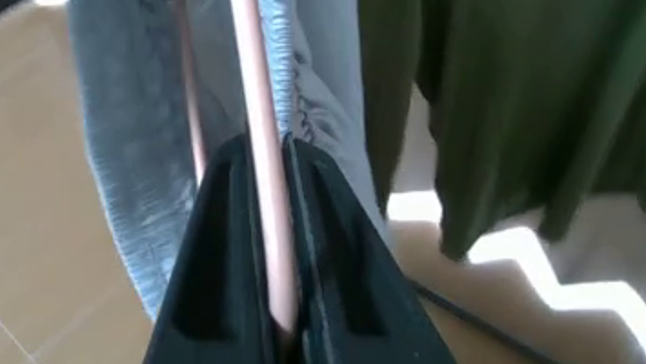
Looking through the camera, pixel (643, 344) is about 103.9 cm away.
Between pixel (133, 357) and pixel (37, 79), the one that comes first in depth is pixel (133, 357).
In this image, the depth of pixel (452, 0) is roughly 57.0 cm.
The distance between the lens and pixel (84, 301) is 113.2 cm.
